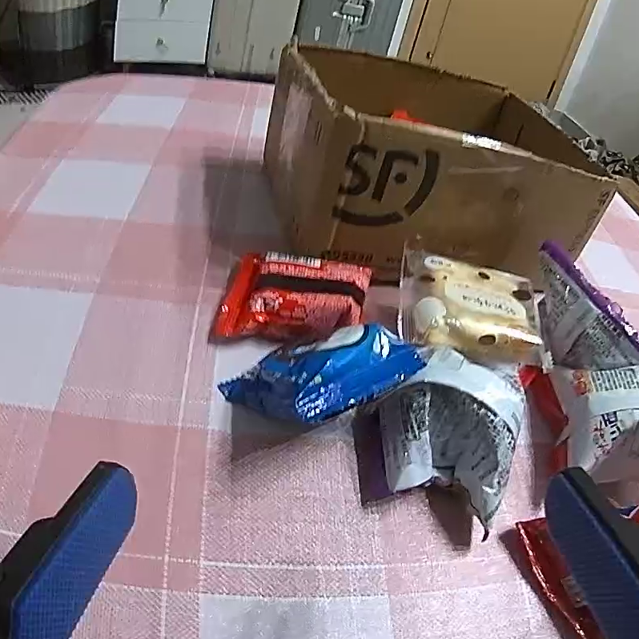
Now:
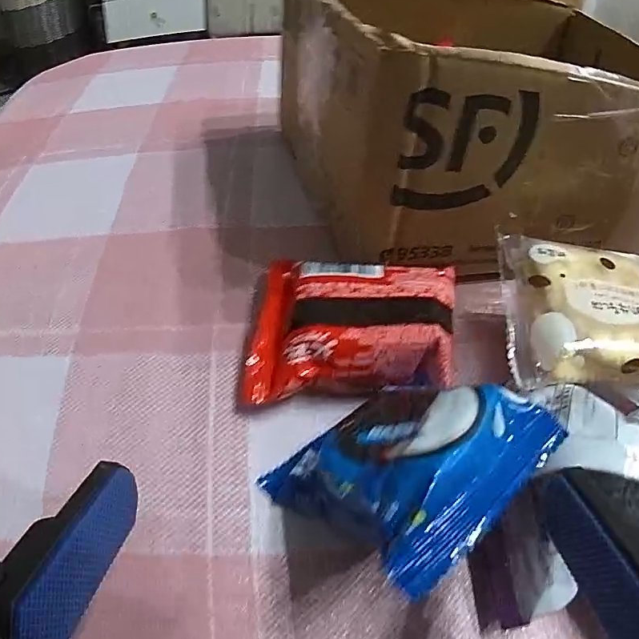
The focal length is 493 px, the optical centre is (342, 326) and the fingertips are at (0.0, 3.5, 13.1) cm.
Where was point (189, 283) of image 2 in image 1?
[184, 260]
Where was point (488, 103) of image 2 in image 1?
[402, 157]
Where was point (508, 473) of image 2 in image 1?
[380, 376]
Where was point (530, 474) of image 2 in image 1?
[396, 381]
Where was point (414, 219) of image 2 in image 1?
[347, 230]
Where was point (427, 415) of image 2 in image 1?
[331, 336]
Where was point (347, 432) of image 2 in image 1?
[282, 351]
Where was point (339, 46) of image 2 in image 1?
[311, 110]
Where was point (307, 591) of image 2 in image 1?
[242, 457]
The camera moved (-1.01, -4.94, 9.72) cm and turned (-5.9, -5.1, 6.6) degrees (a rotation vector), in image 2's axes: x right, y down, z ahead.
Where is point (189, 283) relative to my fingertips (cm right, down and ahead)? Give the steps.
Same point in image 1: (184, 260)
Lens distortion: small
Without the rotation = (184, 260) rotated by (5.9, 5.1, -6.6) degrees = (220, 226)
Shift in y = 226 - 283 = -57 px
Pixels from centre = 226 - 326 = -100 px
Depth = (focal length * move down - pixels from centre * move ahead) / shift = (493 * (-4.94) - (-100) * 9.72) / (-57) = (-2435.42 - (-972)) / (-57) = -1463.42 / (-57) = 25.7 cm
Right of the camera ≈ -8.3 cm
Down from the camera ≈ -2.3 cm
From the fingertips = (right, down, depth) - fingertips = (-8.3, -2.3, 25.7) - (0.0, 3.5, 13.1) = (-8.3, -5.8, 12.6) cm
Would the fingertips close on that exact spot? no
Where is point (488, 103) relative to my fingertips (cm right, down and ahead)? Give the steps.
Same point in image 1: (402, 157)
Lens distortion: too large to triangulate
Depth ≈ 17.8 cm
Right of the camera ≈ 5.9 cm
Down from the camera ≈ -9.0 cm
From the fingertips = (right, down, depth) - fingertips = (5.9, -9.0, 17.8) - (0.0, 3.5, 13.1) = (5.9, -12.5, 4.7) cm
Would the fingertips close on that exact spot? no
